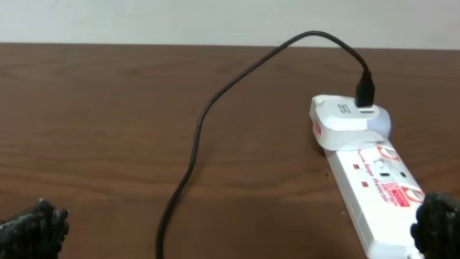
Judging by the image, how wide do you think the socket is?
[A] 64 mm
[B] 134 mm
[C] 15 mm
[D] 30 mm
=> A
